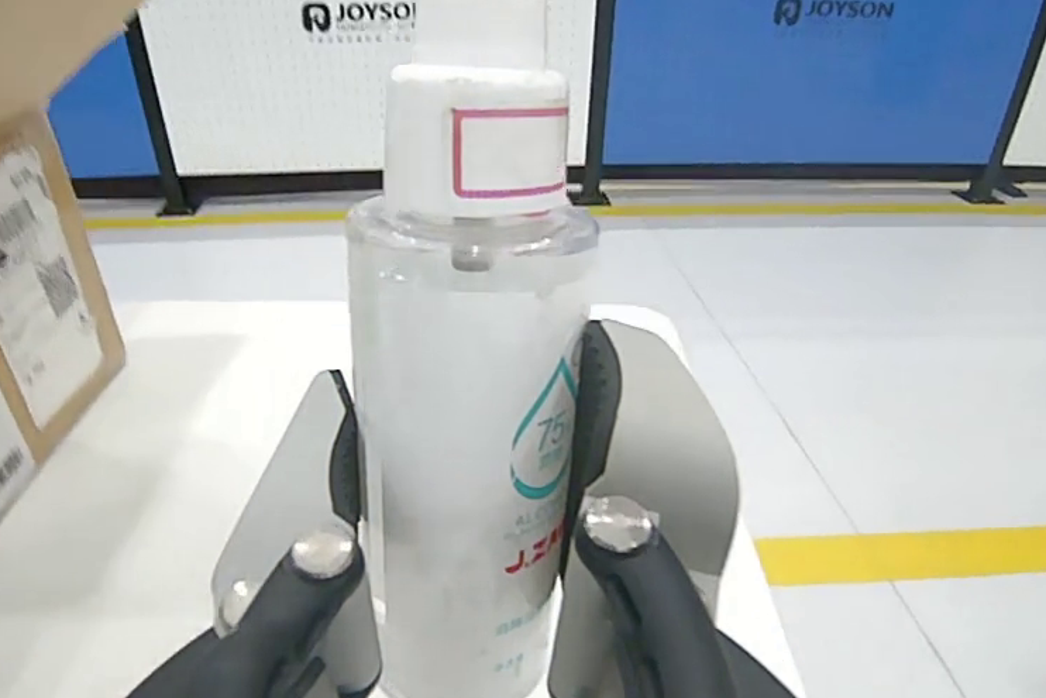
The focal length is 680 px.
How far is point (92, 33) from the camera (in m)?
0.316
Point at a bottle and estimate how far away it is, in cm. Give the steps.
Pixel: (471, 261)
Edges: (350, 283), (588, 283)
Size in the image = 588 − 350 = 238 px
Actual size ≈ 3.4 cm
Depth = focal length × actual size ÷ size in the image = 680 × 3.4 ÷ 238 = 9.7 cm
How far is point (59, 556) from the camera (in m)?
0.296
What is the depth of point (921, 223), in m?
2.121
